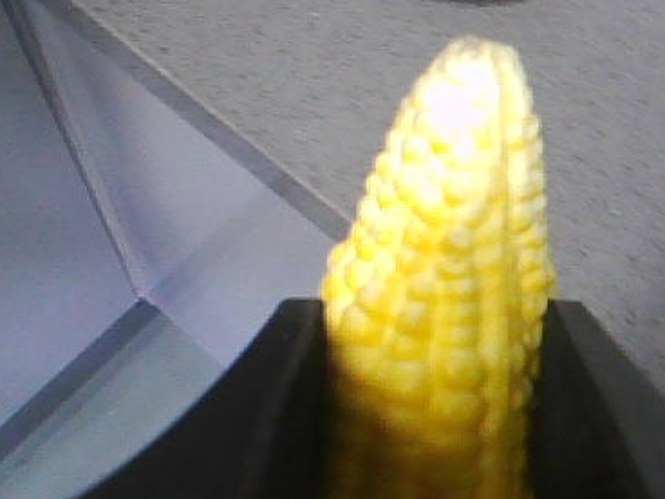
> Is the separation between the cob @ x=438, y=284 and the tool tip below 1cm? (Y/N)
N
